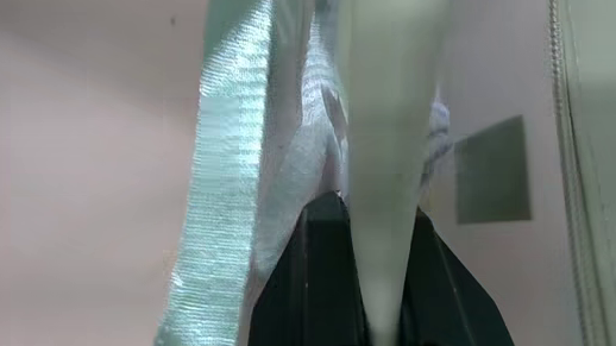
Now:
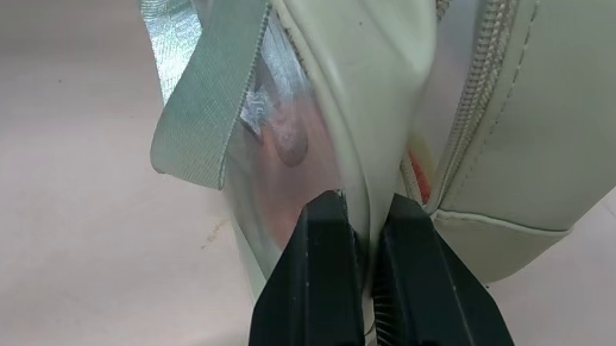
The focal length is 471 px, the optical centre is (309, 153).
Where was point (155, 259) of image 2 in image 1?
[103, 281]
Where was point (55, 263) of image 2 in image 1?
[12, 261]
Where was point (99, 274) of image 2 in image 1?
[50, 282]
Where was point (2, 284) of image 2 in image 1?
out of view
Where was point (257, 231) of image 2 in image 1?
hidden
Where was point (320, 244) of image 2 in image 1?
on the gripper
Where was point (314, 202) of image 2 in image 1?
on the gripper
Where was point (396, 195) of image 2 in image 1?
on the gripper
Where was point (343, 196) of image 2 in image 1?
on the gripper
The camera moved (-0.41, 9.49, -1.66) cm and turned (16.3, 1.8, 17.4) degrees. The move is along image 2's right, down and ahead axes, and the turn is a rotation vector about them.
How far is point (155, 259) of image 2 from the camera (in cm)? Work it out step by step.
Same point in image 1: (103, 281)
Lens distortion: small
With the camera's turn undone = (103, 281) rotated by (-16.3, -1.8, -17.4) degrees = (130, 515)
Shift in y = 515 - 259 = 256 px
Pixels from centre = 515 - 153 = 362 px
Depth = (focal length · move down - pixels from centre · move ahead) / shift = (471 · 9.49 - 362 · (-1.66)) / 256 = (4469.79 - (-600.92)) / 256 = 5070.71 / 256 = 19.8 cm
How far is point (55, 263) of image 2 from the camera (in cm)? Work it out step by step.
Same point in image 1: (12, 261)
Lens distortion: small
With the camera's turn undone = (12, 261) rotated by (-16.3, -1.8, -17.4) degrees = (21, 526)
Shift in y = 526 - 263 = 263 px
Pixels from centre = 526 - 153 = 373 px
Depth = (focal length · move down - pixels from centre · move ahead) / shift = (471 · 9.49 - 373 · (-1.66)) / 263 = (4469.79 - (-619.18)) / 263 = 5088.97 / 263 = 19.3 cm
